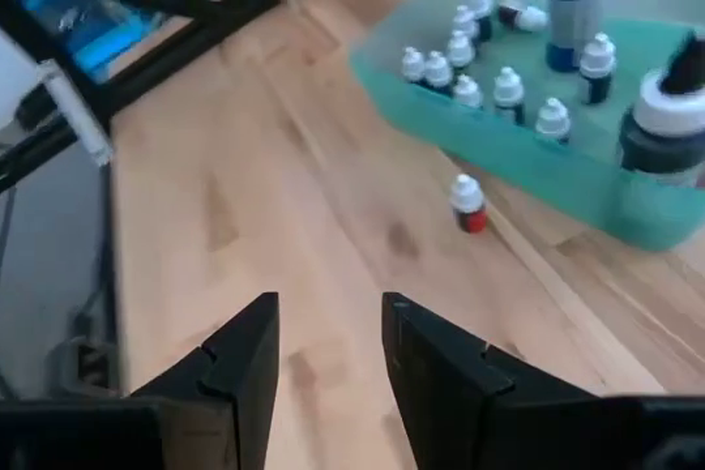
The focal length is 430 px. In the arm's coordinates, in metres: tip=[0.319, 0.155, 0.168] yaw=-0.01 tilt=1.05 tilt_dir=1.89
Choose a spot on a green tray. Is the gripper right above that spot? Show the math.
Green tray: pixel (648, 213)
Spot straight below the gripper: (467, 426)
Gap right in the image ≈ 0.112 m
Gap up in the image ≈ 0.084 m
Image right, in the arm's axes = (cos(yaw), sin(yaw)) = (cos(-0.01), sin(-0.01)) = (1.000, -0.010)
Image up, in the arm's axes = (-sin(yaw), cos(yaw)) = (0.010, 1.000)
Move = gap right × image right + gap up × image up = 0.112 × (1.000, -0.010) + 0.084 × (0.010, 1.000) = (0.113, 0.083) m
Target = tip + move = (0.319, 0.155) + (0.113, 0.083) = (0.432, 0.238) m
Distance to move = √(0.113² + 0.083²) = 0.140 m
Lined up (within 0.02 m)? 0.140 ≥ 0.02, so no
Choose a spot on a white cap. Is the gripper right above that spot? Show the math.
White cap: pixel (552, 118)
Spot straight below the gripper: (467, 426)
Gap right in the image ≈ 0.093 m
Gap up in the image ≈ 0.163 m
Image right, in the arm's axes = (cos(yaw), sin(yaw)) = (cos(-0.01), sin(-0.01)) = (1.000, -0.010)
Image up, in the arm's axes = (-sin(yaw), cos(yaw)) = (0.010, 1.000)
Move = gap right × image right + gap up × image up = 0.093 × (1.000, -0.010) + 0.163 × (0.010, 1.000) = (0.095, 0.162) m
Target = tip + move = (0.319, 0.155) + (0.095, 0.162) = (0.414, 0.317) m
Distance to move = √(0.095² + 0.162²) = 0.188 m
Lined up (within 0.02 m)? 0.188 ≥ 0.02, so no
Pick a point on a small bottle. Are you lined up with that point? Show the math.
Small bottle: pixel (598, 52)
Spot straight below the gripper: (467, 426)
Gap right in the image ≈ 0.132 m
Gap up in the image ≈ 0.204 m
Image right, in the arm's axes = (cos(yaw), sin(yaw)) = (cos(-0.01), sin(-0.01)) = (1.000, -0.010)
Image up, in the arm's axes = (-sin(yaw), cos(yaw)) = (0.010, 1.000)
Move = gap right × image right + gap up × image up = 0.132 × (1.000, -0.010) + 0.204 × (0.010, 1.000) = (0.134, 0.203) m
Target = tip + move = (0.319, 0.155) + (0.134, 0.203) = (0.453, 0.358) m
Distance to move = √(0.134² + 0.203²) = 0.243 m
Lined up (within 0.02 m)? 0.243 ≥ 0.02, so no
